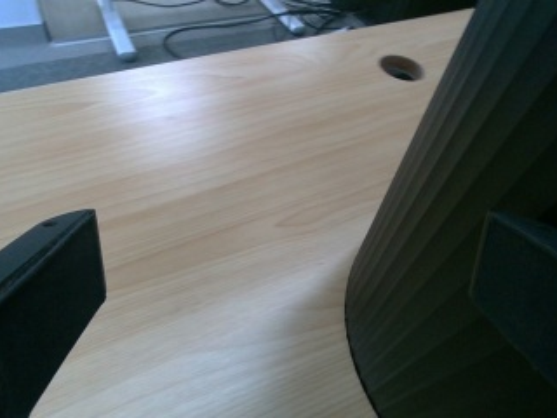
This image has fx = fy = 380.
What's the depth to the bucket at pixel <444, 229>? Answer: ~12.3 cm
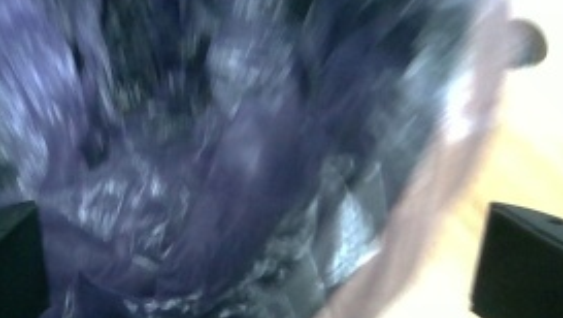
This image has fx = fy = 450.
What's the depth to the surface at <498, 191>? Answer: ~38.4 cm
